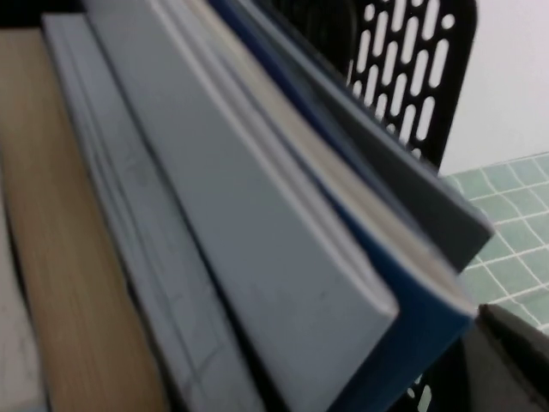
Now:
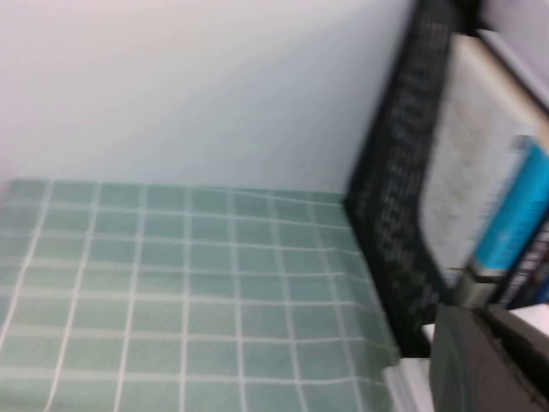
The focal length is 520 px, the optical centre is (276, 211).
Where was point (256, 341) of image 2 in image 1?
out of view
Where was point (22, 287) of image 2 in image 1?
out of view
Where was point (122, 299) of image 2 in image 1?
out of view
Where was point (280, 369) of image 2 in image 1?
out of view
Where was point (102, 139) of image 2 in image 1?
out of view
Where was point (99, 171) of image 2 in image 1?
out of view
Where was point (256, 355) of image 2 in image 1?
out of view
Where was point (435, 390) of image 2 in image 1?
on the gripper
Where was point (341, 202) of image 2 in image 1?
out of view
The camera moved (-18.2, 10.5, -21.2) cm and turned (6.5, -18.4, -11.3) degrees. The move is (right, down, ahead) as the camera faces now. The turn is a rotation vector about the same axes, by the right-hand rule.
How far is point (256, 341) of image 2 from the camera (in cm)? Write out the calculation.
Match in image 1: out of view, so can't triangulate
Estimated depth ≈ 48.7 cm
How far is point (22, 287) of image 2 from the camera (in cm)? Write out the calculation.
Match in image 1: out of view, so can't triangulate
Estimated depth ≈ 48.9 cm
